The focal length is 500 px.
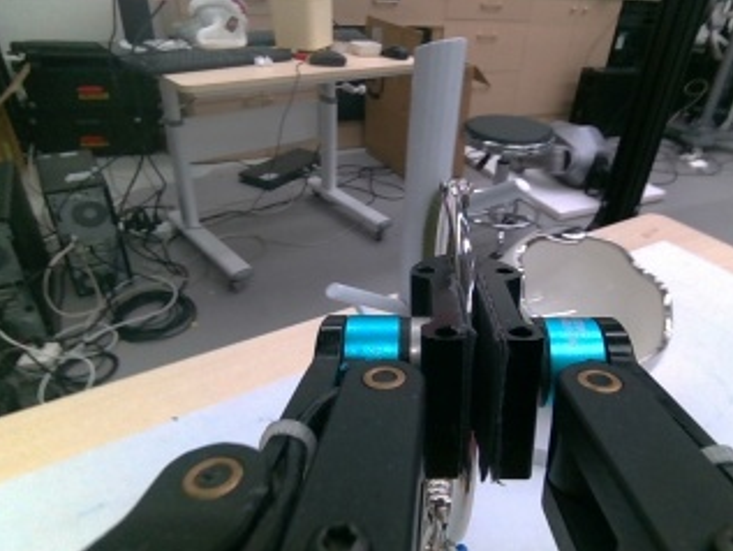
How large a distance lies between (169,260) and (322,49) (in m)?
0.85

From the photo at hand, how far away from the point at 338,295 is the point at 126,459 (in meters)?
0.22

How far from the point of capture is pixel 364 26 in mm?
2394

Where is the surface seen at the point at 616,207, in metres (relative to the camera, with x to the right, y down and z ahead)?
(0.739, -0.202, 1.420)

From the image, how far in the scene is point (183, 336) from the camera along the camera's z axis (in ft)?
4.74

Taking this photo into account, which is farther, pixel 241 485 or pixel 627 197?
pixel 627 197

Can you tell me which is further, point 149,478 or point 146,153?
point 146,153

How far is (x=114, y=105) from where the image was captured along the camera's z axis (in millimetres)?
2385

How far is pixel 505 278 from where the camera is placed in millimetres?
100

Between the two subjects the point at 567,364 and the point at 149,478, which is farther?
the point at 149,478

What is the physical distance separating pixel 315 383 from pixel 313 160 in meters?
2.39

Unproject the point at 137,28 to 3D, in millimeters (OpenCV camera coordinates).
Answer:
(-647, -702, 1486)

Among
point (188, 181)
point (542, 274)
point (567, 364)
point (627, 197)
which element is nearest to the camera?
point (567, 364)

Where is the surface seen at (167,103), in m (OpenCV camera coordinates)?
(-0.600, -0.526, 1.585)

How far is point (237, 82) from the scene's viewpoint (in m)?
1.25

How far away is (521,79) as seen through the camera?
9.652 ft

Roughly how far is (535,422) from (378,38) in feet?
8.16

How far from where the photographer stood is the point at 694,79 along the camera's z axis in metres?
3.10

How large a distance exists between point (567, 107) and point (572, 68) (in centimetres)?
25.1

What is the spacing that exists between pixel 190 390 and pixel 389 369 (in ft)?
1.21

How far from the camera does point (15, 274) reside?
130.6 centimetres

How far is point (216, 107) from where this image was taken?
1.75 meters

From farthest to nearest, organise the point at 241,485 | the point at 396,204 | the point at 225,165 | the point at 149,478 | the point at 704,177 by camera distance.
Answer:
the point at 704,177 → the point at 225,165 → the point at 396,204 → the point at 149,478 → the point at 241,485
